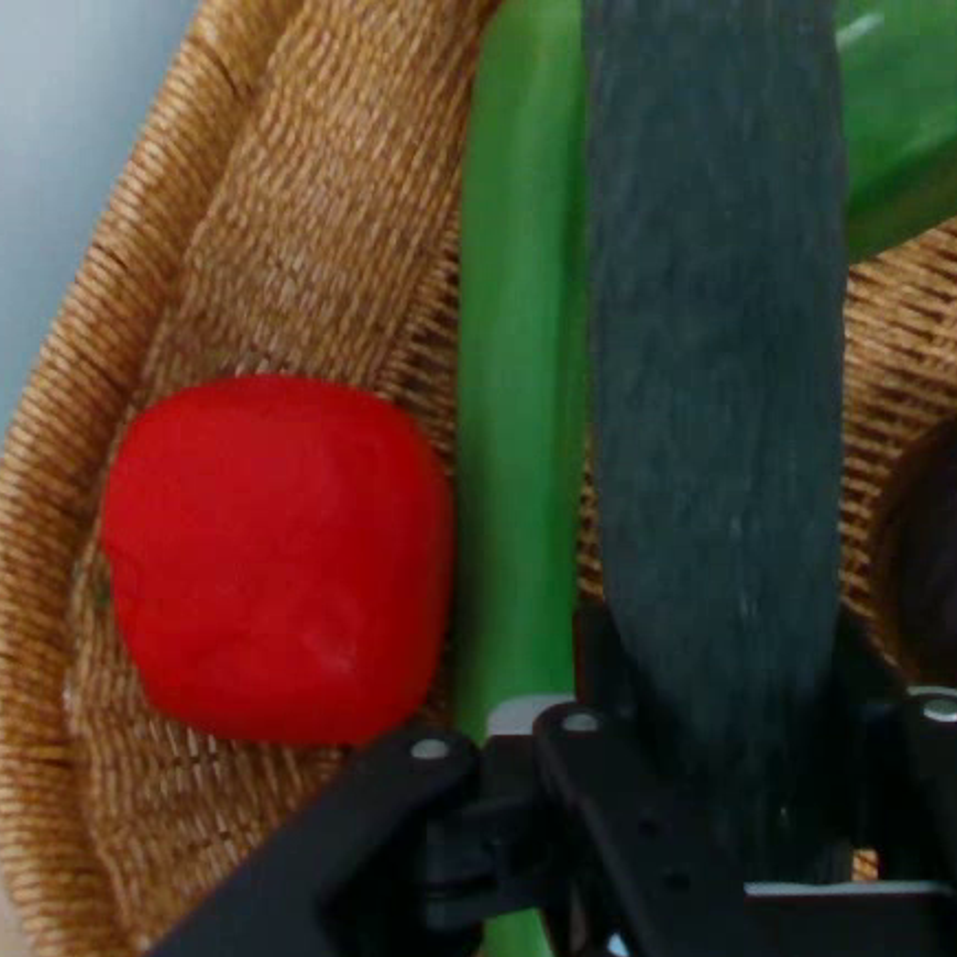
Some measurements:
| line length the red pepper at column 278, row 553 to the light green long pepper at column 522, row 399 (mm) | 66 |
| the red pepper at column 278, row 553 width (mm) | 70 |
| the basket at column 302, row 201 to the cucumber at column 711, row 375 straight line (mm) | 180 |
